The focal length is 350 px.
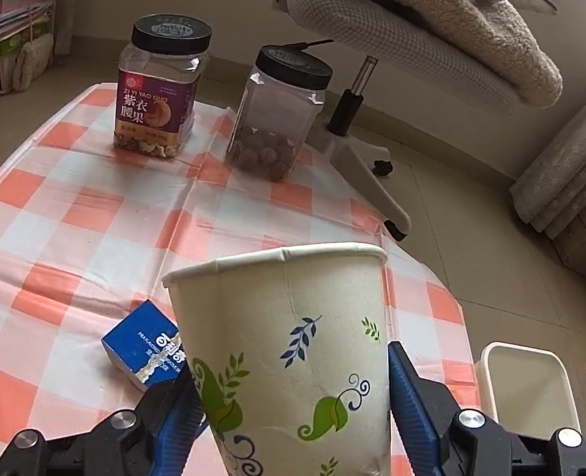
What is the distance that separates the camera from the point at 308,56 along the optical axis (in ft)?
1.38

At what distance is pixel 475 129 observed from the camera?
4.341ft

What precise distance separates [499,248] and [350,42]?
102.6 cm

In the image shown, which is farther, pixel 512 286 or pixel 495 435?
pixel 512 286

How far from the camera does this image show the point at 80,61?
1.07 metres

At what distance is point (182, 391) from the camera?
0.09m

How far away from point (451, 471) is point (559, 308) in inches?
56.28

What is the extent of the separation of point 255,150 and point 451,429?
0.42 metres

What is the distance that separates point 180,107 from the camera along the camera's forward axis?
0.38 meters

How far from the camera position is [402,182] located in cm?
116.6

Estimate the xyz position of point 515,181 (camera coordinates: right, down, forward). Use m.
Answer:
(1.081, -0.297, 1.461)

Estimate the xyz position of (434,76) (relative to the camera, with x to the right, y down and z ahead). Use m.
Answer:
(0.220, -0.259, 0.484)

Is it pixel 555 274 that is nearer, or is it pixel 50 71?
pixel 50 71

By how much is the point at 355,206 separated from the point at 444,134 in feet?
3.64

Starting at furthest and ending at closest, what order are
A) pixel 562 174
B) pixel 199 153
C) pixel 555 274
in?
pixel 555 274, pixel 562 174, pixel 199 153

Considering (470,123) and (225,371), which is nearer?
(225,371)

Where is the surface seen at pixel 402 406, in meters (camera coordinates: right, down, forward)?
(0.031, 0.047, 0.087)

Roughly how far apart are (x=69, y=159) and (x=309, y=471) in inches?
17.60

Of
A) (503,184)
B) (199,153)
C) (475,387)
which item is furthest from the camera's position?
(503,184)

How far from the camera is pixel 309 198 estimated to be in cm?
47.2

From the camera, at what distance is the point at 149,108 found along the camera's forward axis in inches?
14.82

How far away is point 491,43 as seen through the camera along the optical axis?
44.6 centimetres

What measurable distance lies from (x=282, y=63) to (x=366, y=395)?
0.37 m
